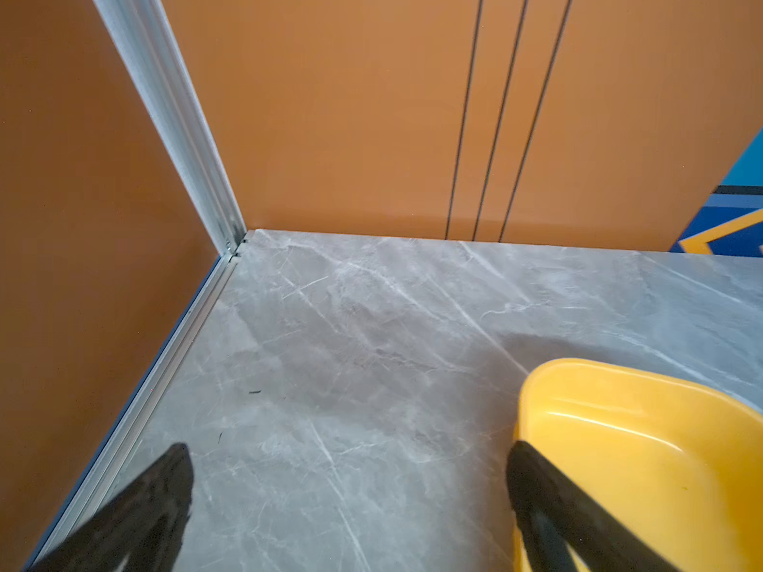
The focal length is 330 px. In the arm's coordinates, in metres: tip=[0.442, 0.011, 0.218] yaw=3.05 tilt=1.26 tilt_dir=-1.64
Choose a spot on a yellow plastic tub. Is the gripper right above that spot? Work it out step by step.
Yellow plastic tub: at (688, 466)
Going straight down, the gripper lands at: (369, 563)
Error right in the picture ≈ 0.251 m
Error up in the picture ≈ 0.049 m
Picture right, in the arm's axes = (cos(yaw), sin(yaw)) = (cos(3.05), sin(3.05)) = (-0.996, 0.091)
Picture up, in the arm's axes = (-sin(yaw), cos(yaw)) = (-0.091, -0.996)
Move = error right · picture right + error up · picture up = 0.251 · (-0.996, 0.091) + 0.049 · (-0.091, -0.996) = (-0.254, -0.026) m
New position = tip + move = (0.442, 0.011) + (-0.254, -0.026) = (0.188, -0.015) m
Distance to move = √((-0.254)² + (-0.026)²) = 0.255 m
Lined up (within 0.02 m)? 0.255 ≥ 0.02, so no
